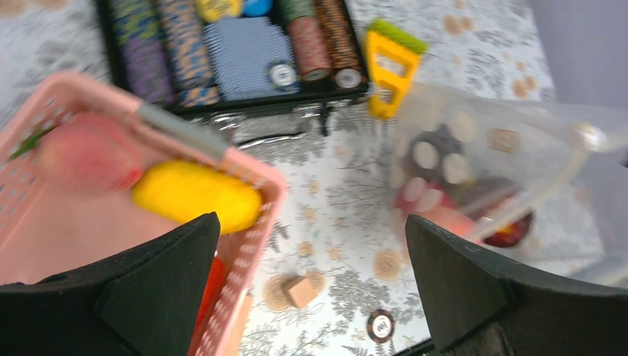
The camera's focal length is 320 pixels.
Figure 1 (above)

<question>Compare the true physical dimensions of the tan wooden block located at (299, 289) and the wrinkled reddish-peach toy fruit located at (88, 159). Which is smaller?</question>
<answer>The tan wooden block.</answer>
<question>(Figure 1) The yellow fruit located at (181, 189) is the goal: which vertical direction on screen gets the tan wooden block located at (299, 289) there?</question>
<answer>Up.</answer>
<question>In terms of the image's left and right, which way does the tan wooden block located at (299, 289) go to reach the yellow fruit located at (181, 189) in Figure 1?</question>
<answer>Left.</answer>
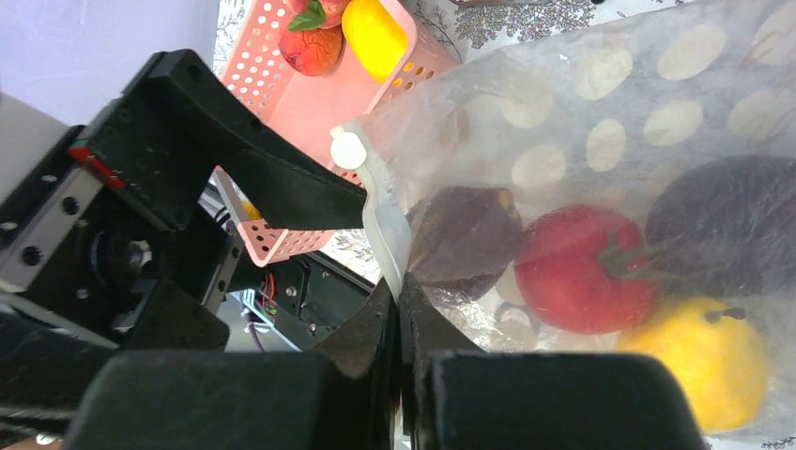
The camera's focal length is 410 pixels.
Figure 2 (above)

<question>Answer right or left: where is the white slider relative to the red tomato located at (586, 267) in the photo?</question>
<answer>Left.</answer>
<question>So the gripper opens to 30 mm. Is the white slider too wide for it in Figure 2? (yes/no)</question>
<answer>No.</answer>
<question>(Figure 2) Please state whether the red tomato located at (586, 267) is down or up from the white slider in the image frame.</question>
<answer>Down.</answer>
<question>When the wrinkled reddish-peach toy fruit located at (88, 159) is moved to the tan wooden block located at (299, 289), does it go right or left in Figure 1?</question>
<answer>Right.</answer>
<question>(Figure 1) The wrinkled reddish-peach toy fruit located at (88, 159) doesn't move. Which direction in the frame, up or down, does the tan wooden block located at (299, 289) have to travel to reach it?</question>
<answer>Up.</answer>
